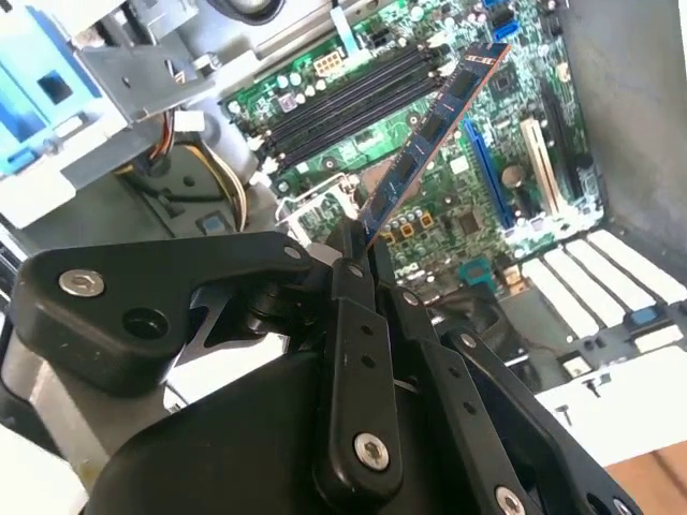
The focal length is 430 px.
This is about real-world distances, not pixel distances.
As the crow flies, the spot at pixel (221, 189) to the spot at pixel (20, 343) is 30cm.
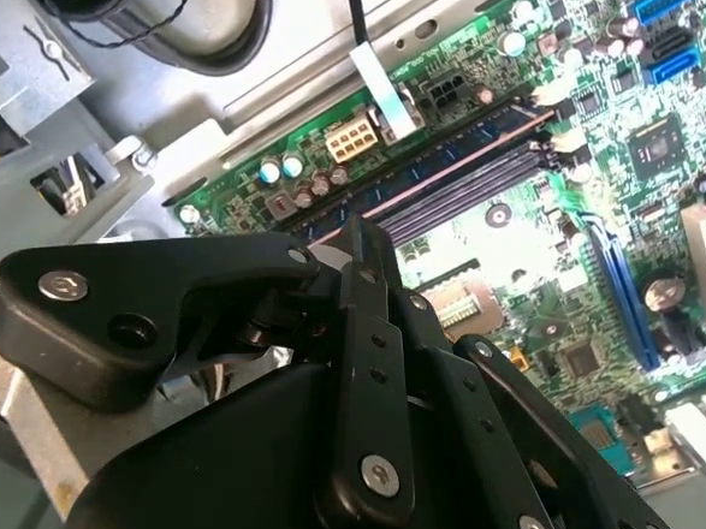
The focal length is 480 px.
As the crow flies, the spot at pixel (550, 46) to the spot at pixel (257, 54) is 12cm.
